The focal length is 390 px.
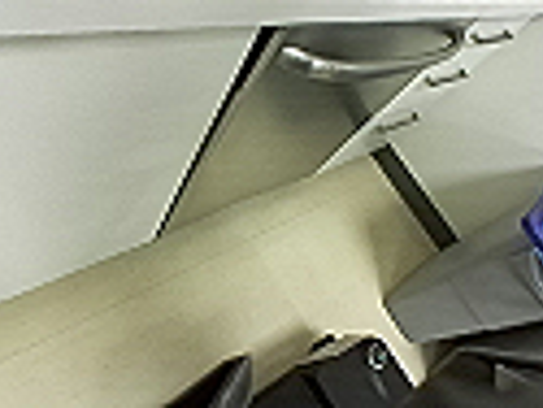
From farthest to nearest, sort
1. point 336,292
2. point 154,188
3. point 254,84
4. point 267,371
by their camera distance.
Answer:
point 336,292, point 267,371, point 154,188, point 254,84

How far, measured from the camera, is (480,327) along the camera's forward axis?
1.134 meters

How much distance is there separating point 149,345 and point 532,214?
1025mm

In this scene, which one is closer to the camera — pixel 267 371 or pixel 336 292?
pixel 267 371

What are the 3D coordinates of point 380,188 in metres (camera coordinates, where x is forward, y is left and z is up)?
(1.759, -0.495, 0.069)

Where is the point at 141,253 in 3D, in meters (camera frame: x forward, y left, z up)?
(1.148, 0.365, -0.142)

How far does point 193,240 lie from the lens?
1235 mm

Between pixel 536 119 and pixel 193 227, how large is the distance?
3.963 feet

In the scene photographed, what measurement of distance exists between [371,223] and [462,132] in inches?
20.02

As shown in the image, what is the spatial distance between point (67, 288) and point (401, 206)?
1349mm

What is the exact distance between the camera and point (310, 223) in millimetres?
1480

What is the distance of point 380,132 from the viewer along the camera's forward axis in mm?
1438

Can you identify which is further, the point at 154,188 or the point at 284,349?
the point at 284,349

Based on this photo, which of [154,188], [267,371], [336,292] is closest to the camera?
[154,188]

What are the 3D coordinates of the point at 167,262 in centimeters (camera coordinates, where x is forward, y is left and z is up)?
(116.7, 29.8, -17.0)

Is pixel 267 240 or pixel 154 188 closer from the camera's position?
pixel 154 188

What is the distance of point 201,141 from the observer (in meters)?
0.729

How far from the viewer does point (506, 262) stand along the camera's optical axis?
3.232 ft

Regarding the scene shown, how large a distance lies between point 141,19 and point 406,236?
152.0 centimetres

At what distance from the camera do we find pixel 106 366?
989mm

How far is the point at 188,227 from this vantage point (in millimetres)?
1251

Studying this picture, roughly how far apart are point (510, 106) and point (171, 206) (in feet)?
3.917

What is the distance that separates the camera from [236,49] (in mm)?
517
